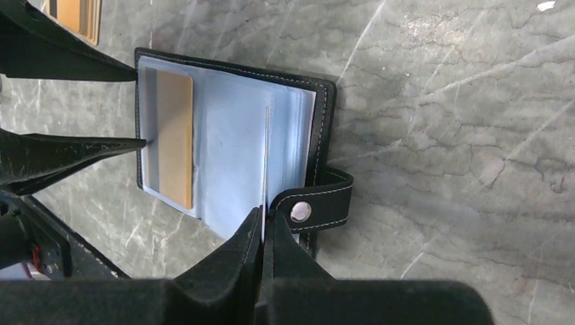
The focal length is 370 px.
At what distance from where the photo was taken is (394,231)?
16.8cm

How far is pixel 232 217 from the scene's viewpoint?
0.214 m

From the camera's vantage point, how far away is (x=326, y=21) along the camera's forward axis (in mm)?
167

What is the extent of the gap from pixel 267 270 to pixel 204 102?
0.147 m

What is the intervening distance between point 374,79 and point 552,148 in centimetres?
7.0

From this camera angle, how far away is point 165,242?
0.936ft

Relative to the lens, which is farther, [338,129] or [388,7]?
[338,129]

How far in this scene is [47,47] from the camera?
0.616 feet

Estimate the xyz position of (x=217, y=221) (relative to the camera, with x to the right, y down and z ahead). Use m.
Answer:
(-0.043, 0.036, 0.223)

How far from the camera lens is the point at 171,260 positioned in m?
0.285

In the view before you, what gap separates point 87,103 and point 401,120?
27.1 centimetres

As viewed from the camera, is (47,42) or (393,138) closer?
(393,138)

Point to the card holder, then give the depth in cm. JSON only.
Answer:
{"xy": [322, 103], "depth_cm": 16.9}

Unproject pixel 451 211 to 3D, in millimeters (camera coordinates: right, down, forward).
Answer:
(67, 20, 151)

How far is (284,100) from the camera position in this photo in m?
0.178

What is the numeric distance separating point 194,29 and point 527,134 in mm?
177

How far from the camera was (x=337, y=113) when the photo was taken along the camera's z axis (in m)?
0.173

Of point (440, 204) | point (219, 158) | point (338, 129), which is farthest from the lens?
point (219, 158)
